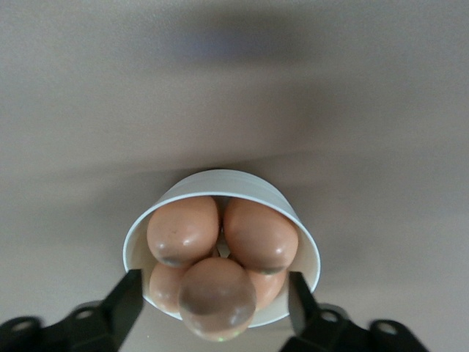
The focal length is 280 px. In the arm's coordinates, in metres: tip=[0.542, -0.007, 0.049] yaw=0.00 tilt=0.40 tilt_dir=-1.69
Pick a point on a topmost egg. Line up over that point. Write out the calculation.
Topmost egg: pixel (218, 297)
Where the gripper would land: (217, 280)
Error right in the picture: about 0.002 m
Error up in the picture: about 0.008 m (as if seen from straight overhead; perspective puts the point's pixel below the landing spot)
Picture right, in the arm's axes = (cos(yaw), sin(yaw)) = (cos(0.00), sin(0.00)) = (1.000, 0.000)
Picture up, in the arm's axes = (-sin(yaw), cos(yaw)) = (0.000, 1.000)
Move = error right * picture right + error up * picture up = 0.002 * (1.000, 0.000) + 0.008 * (0.000, 1.000) = (0.002, 0.008) m
New position = tip + move = (0.542, -0.007) + (0.002, 0.008) = (0.544, 0.001) m
Length of the move = sqrt(0.002^2 + 0.008^2) = 0.008 m
Already lined up (within 0.02 m)? 0.008 < 0.02, so yes
